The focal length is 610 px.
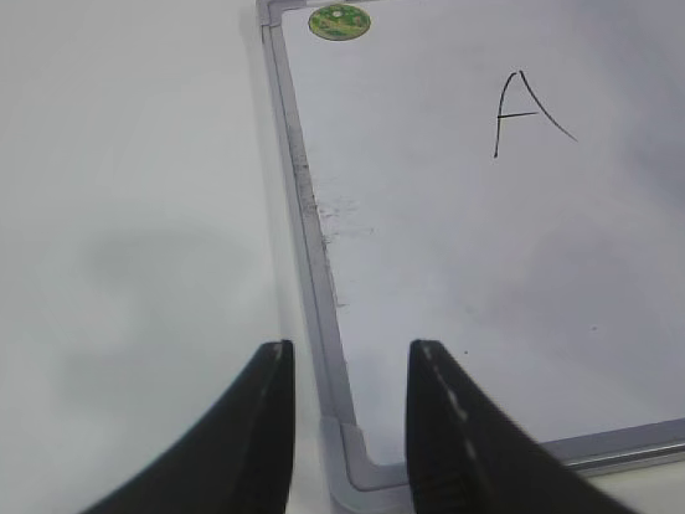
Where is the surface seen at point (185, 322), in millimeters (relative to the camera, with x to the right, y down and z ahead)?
(-91, 37, 356)

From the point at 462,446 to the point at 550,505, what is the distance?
0.049ft

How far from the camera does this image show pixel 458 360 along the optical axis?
338mm

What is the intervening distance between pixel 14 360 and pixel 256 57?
29.3cm

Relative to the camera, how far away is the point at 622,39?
50.7cm

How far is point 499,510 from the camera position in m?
0.068

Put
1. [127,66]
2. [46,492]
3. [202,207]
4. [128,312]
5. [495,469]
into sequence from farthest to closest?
1. [127,66]
2. [202,207]
3. [128,312]
4. [46,492]
5. [495,469]

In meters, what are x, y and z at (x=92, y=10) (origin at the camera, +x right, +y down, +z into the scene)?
(-0.224, -0.221, 0.539)

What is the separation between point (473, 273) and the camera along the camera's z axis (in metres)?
0.371

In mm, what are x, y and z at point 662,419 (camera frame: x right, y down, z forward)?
(163, 82, 319)

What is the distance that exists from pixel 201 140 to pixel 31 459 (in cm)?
23.3

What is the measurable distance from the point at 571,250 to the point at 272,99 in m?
0.244

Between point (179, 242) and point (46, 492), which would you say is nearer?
point (46, 492)

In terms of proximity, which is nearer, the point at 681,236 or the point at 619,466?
the point at 619,466

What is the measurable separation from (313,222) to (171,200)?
0.098m

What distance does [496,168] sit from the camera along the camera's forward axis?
0.423 m

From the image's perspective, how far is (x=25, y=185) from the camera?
16.46 inches

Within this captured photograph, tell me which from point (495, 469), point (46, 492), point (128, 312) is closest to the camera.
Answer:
point (495, 469)

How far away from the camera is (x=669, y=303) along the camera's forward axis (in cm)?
35.9

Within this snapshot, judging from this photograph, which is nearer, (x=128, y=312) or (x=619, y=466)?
(x=619, y=466)

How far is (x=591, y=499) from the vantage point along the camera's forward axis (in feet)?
0.232

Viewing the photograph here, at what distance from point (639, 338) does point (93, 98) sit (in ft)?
1.360

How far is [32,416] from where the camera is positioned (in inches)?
12.75
